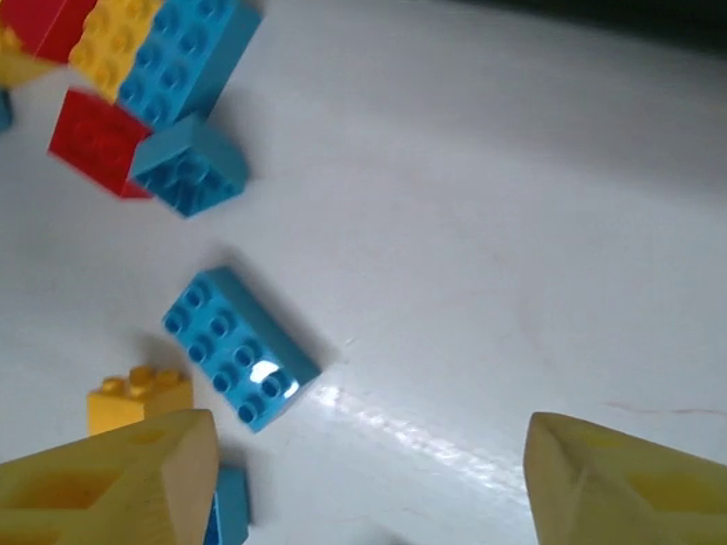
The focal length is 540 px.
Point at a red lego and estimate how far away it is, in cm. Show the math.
Location: (96, 137)
Opposite edges: (88, 176), (127, 114)
Size in the image = sqrt((127 - 88)^2 + (176 - 114)^2) = 73 px
Physical size ≈ 3.3 cm
Depth = focal length * physical size / size in the image = 540 * 3.3 / 73 = 24.4 cm
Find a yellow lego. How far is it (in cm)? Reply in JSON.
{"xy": [117, 25], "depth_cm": 22.7}
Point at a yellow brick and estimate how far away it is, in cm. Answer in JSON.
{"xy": [151, 394], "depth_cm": 23.0}
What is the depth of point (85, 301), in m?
0.27
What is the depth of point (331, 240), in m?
0.22
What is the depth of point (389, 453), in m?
0.22
